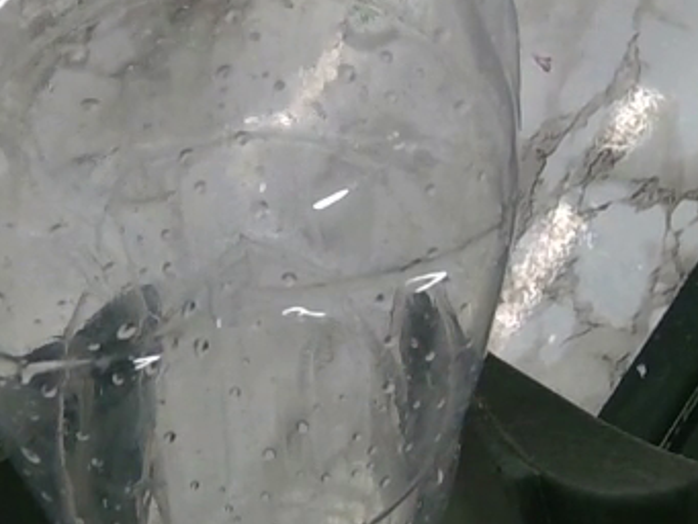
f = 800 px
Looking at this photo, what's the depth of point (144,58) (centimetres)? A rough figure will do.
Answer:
~34 centimetres
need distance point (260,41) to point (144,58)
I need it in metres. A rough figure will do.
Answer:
~0.05 metres
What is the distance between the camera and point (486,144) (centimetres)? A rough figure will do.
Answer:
~36 centimetres
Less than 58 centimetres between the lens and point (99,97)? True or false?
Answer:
true
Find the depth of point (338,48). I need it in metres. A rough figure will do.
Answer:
~0.35 metres
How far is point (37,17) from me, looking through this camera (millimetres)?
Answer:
~338 millimetres
